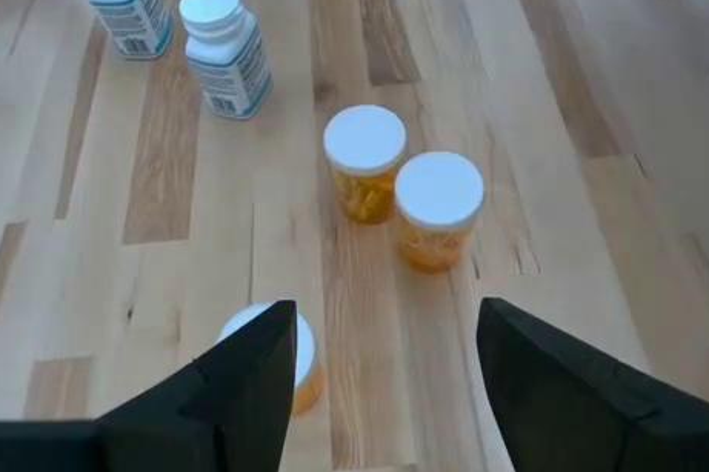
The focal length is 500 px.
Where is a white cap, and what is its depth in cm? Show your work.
Position in the image: (363, 136)
Edges: (323, 140), (405, 140)
Size in the image = 405 − 323 = 82 px
Actual size ≈ 4.5 cm
Depth = focal length × actual size / size in the image = 500 × 4.5 / 82 = 27.4 cm
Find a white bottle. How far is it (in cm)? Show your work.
Position in the image: (223, 48)
Edges: (187, 60), (262, 41)
Size in the image = √((262 − 187)² + (60 − 41)²) = 77 px
Actual size ≈ 5.3 cm
Depth = focal length × actual size / size in the image = 500 × 5.3 / 77 = 34.4 cm
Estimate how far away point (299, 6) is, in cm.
43.4
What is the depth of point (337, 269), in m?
0.313
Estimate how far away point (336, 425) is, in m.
0.271
